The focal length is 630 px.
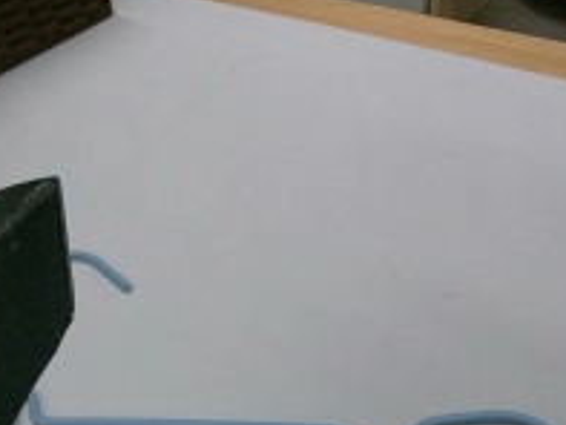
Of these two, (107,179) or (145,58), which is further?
(145,58)

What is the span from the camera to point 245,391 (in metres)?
0.270

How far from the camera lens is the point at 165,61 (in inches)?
19.73

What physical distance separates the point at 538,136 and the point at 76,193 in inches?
11.27

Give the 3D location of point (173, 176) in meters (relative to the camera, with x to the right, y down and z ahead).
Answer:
(-0.067, -0.023, 0.385)

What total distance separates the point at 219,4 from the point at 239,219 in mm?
306

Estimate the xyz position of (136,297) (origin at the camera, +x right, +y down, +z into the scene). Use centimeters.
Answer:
(-7.2, 4.1, 31.4)

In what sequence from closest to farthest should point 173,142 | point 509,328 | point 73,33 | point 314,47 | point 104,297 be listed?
point 509,328
point 104,297
point 173,142
point 314,47
point 73,33

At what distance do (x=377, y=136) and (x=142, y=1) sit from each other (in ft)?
1.076

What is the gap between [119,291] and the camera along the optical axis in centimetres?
31.9

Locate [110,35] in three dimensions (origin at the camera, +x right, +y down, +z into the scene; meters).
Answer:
(-0.153, -0.158, 0.548)

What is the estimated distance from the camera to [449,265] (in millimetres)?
310

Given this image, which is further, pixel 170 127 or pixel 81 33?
pixel 81 33

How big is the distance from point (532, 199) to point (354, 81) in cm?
16.5

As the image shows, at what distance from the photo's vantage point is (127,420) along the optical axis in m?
0.263

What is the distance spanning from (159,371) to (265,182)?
13.5 cm

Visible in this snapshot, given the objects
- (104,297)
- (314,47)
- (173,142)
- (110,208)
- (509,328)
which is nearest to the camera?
(509,328)

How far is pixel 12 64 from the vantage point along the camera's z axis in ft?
1.679

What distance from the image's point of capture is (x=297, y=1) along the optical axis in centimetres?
60.7

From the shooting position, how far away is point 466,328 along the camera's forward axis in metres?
0.281

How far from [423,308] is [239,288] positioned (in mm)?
89

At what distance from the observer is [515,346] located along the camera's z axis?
272mm

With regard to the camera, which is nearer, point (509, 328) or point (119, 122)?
point (509, 328)
